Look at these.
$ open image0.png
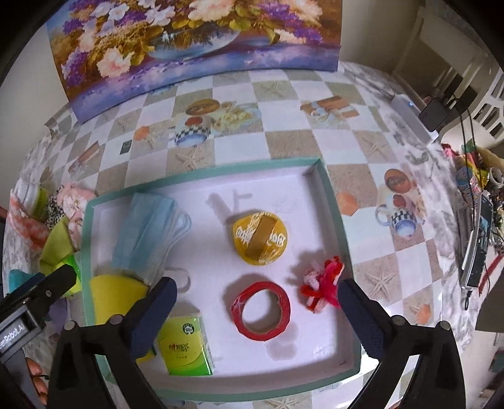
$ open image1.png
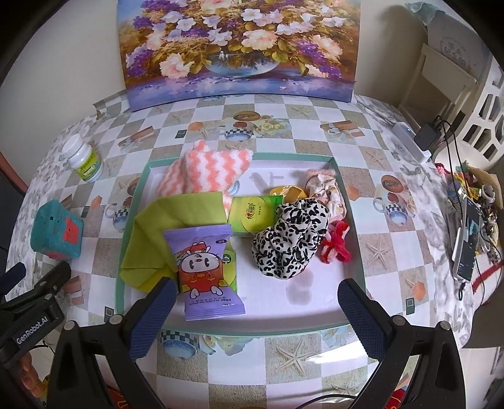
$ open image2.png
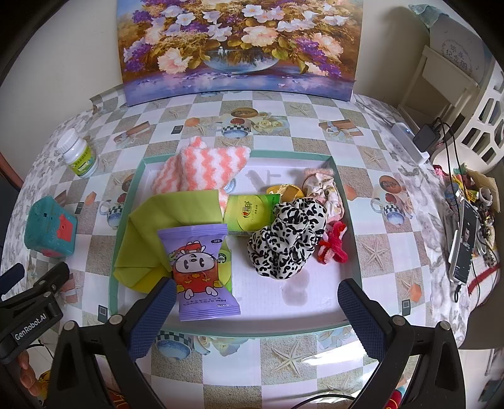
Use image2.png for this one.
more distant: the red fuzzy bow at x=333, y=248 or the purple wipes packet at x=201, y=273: red fuzzy bow
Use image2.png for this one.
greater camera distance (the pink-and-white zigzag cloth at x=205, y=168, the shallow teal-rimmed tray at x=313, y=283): shallow teal-rimmed tray
